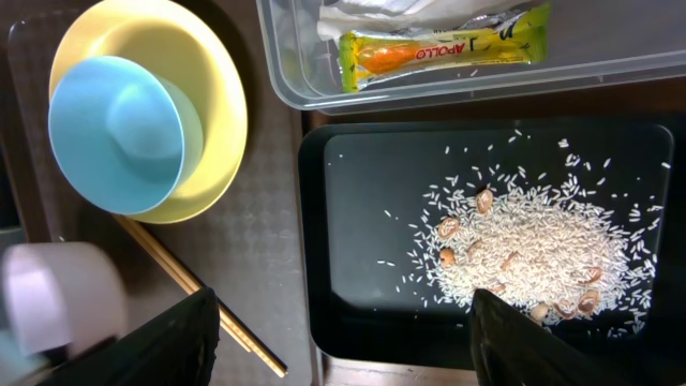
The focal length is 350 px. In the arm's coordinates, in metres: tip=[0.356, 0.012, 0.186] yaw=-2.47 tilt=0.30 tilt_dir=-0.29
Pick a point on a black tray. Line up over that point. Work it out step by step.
Black tray: pixel (370, 165)
Spot straight below the gripper: (382, 190)
Gap right in the picture ≈ -0.010 m
Gap up in the picture ≈ 0.021 m
Picture right, in the arm's axes = (cos(yaw), sin(yaw)) = (cos(-2.47), sin(-2.47)) = (-0.783, -0.622)
Picture up, in the arm's axes = (-sin(yaw), cos(yaw)) = (0.622, -0.783)
Move = gap right × picture right + gap up × picture up = -0.010 × (-0.783, -0.622) + 0.021 × (0.622, -0.783) = (0.021, -0.010) m
Goal = tip + move = (0.356, 0.012) + (0.021, -0.010) = (0.377, 0.002) m
Length of the move = √(0.021² + (-0.010)²) = 0.023 m
Lined up before moving (within 0.02 m)? 0.023 ≥ 0.02, so no
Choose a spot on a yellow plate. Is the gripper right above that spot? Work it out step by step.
Yellow plate: pixel (148, 31)
Spot straight below the gripper: (382, 190)
Gap right in the picture ≈ -0.197 m
Gap up in the picture ≈ 0.130 m
Picture right, in the arm's axes = (cos(yaw), sin(yaw)) = (cos(-2.47), sin(-2.47)) = (-0.783, -0.622)
Picture up, in the arm's axes = (-sin(yaw), cos(yaw)) = (0.622, -0.783)
Move = gap right × picture right + gap up × picture up = -0.197 × (-0.783, -0.622) + 0.130 × (0.622, -0.783) = (0.235, 0.021) m
Goal = tip + move = (0.356, 0.012) + (0.235, 0.021) = (0.591, 0.033) m
Length of the move = √(0.235² + 0.021²) = 0.236 m
Lined up (within 0.02 m)? 0.236 ≥ 0.02, so no
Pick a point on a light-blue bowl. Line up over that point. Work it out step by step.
Light-blue bowl: pixel (124, 129)
Spot straight below the gripper: (382, 190)
Gap right in the picture ≈ -0.231 m
Gap up in the picture ≈ 0.049 m
Picture right, in the arm's axes = (cos(yaw), sin(yaw)) = (cos(-2.47), sin(-2.47)) = (-0.783, -0.622)
Picture up, in the arm's axes = (-sin(yaw), cos(yaw)) = (0.622, -0.783)
Move = gap right × picture right + gap up × picture up = -0.231 × (-0.783, -0.622) + 0.049 × (0.622, -0.783) = (0.211, 0.105) m
Goal = tip + move = (0.356, 0.012) + (0.211, 0.105) = (0.567, 0.117) m
Length of the move = √(0.211² + 0.105²) = 0.236 m
Lined up before moving (within 0.02 m)? 0.236 ≥ 0.02, so no
